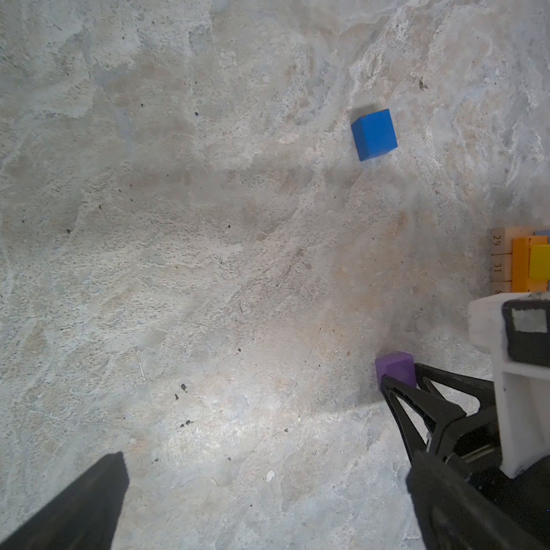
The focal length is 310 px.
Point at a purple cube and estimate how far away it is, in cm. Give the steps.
Position in the image: (395, 365)
Edge pixels: (376, 372), (414, 368)
Size in the image = √((414 - 376)² + (372 - 368)²) = 38 px
Actual size ≈ 3.4 cm
Distance = focal length · actual size / size in the image = 310 · 3.4 / 38 = 27.7 cm
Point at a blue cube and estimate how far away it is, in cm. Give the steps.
Position in the image: (373, 127)
Edge pixels: (354, 140), (393, 129)
Size in the image = √((393 - 354)² + (140 - 129)²) = 41 px
Actual size ≈ 3.3 cm
Distance = focal length · actual size / size in the image = 310 · 3.3 / 41 = 25.0 cm
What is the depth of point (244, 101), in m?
0.237
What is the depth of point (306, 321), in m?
0.260
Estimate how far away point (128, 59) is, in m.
0.214
